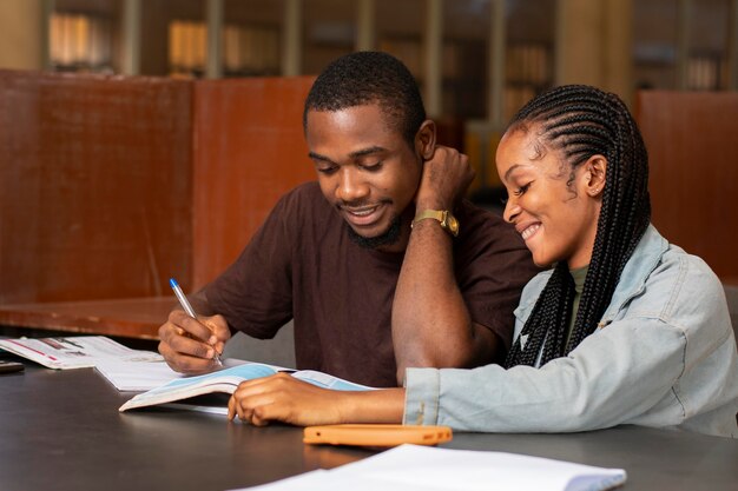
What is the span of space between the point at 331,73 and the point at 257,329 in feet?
1.93

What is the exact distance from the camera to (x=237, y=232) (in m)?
3.85

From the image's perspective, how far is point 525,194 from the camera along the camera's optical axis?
74.1 inches

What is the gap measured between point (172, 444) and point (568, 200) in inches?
27.6

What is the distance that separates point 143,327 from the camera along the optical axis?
3.21m

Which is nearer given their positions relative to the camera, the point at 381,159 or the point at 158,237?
the point at 381,159

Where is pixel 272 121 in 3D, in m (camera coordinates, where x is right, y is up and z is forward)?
(-0.29, 0.37, 3.78)

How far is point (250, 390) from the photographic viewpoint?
1624 mm

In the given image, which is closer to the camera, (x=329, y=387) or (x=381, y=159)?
(x=329, y=387)

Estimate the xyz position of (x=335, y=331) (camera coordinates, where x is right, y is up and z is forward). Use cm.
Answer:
(-6, -17, 242)

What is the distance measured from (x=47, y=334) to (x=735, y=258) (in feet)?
7.57

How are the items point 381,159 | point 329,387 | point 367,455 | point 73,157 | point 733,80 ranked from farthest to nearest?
point 733,80, point 73,157, point 381,159, point 329,387, point 367,455

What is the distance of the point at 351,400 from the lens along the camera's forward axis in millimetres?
1598

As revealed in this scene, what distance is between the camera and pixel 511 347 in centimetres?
213

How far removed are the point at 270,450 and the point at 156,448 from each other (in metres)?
0.14

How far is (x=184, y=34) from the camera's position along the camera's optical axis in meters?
9.69

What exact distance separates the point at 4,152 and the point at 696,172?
7.48 ft

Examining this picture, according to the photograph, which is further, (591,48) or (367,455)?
(591,48)

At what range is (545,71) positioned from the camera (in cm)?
1179

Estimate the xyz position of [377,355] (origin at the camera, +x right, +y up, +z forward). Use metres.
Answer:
(0.02, -0.21, 2.35)

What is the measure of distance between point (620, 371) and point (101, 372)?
92 centimetres

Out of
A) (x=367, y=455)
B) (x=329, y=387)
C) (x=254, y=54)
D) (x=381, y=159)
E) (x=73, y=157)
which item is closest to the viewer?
(x=367, y=455)

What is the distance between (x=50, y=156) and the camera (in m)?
3.66
